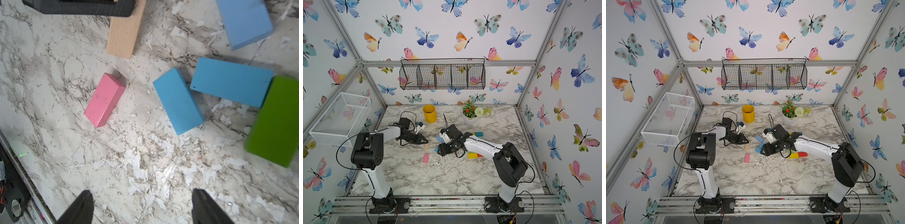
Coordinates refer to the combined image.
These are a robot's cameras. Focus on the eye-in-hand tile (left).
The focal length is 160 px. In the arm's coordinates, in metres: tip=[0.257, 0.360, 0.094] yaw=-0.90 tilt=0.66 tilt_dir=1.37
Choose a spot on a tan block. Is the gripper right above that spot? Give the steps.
Tan block: at (125, 30)
Spot straight below the gripper: (177, 161)
Gap right in the picture ~ -0.041 m
Gap up in the picture ~ 0.124 m
Picture right, in the arm's axes = (cos(yaw), sin(yaw)) = (cos(-0.90), sin(-0.90)) = (0.622, -0.783)
Picture up, in the arm's axes = (-sin(yaw), cos(yaw)) = (0.783, 0.622)
Move = gap right * picture right + gap up * picture up = -0.041 * (0.622, -0.783) + 0.124 * (0.783, 0.622) = (0.072, 0.109) m
Target = tip + move = (0.257, 0.360) + (0.072, 0.109) = (0.329, 0.469) m
Length of the move = sqrt(0.072**2 + 0.109**2) = 0.131 m
Lined up (within 0.02 m)? 0.131 >= 0.02, so no
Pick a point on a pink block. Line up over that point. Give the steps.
Pink block: at (105, 100)
Spot straight below the gripper: (177, 161)
Gap right in the picture ~ -0.085 m
Gap up in the picture ~ 0.062 m
Picture right, in the arm's axes = (cos(yaw), sin(yaw)) = (cos(-0.90), sin(-0.90)) = (0.622, -0.783)
Picture up, in the arm's axes = (-sin(yaw), cos(yaw)) = (0.783, 0.622)
Move = gap right * picture right + gap up * picture up = -0.085 * (0.622, -0.783) + 0.062 * (0.783, 0.622) = (-0.004, 0.105) m
Target = tip + move = (0.257, 0.360) + (-0.004, 0.105) = (0.253, 0.465) m
Length of the move = sqrt((-0.004)**2 + 0.105**2) = 0.105 m
Lined up before moving (within 0.02 m)? 0.105 >= 0.02, so no
